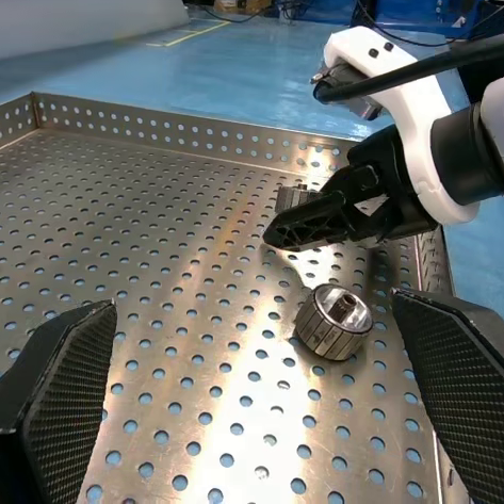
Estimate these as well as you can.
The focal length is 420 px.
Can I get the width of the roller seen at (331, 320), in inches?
Approx. 1.4 inches

